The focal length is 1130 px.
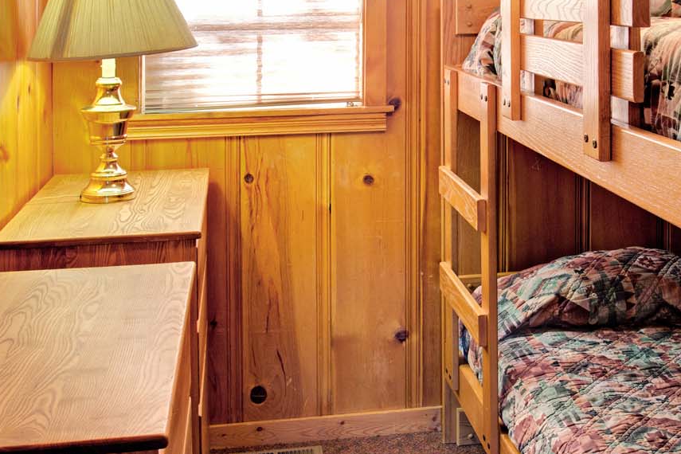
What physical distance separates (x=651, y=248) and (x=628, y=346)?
63 centimetres

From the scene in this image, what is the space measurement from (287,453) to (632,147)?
6.04ft

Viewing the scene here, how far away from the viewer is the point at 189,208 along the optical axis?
2618 mm

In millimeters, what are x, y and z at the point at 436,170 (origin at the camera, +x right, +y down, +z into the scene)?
(279, -166, 3292)

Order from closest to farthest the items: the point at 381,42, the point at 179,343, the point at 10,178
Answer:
the point at 179,343
the point at 10,178
the point at 381,42

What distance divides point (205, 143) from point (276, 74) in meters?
0.28

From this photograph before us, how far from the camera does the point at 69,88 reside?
10.3 ft

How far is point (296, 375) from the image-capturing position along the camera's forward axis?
3.30m

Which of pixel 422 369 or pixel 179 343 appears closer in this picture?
pixel 179 343

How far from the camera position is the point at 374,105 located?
3.22 metres

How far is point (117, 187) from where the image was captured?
9.08 feet

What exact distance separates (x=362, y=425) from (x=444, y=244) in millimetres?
591

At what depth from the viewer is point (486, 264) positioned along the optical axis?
2643 millimetres

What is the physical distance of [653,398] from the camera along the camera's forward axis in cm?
224

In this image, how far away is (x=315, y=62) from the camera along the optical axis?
321cm

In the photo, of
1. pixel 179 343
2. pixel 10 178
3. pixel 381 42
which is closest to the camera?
pixel 179 343

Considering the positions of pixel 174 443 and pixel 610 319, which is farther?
pixel 610 319

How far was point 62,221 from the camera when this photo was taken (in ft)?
8.24

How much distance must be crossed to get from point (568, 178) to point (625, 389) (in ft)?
3.48

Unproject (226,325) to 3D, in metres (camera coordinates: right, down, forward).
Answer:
(-0.32, 0.28, 3.25)

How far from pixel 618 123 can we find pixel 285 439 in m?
1.85

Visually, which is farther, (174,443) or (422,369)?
(422,369)

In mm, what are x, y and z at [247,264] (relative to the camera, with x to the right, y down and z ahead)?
(-262, 106, 3246)
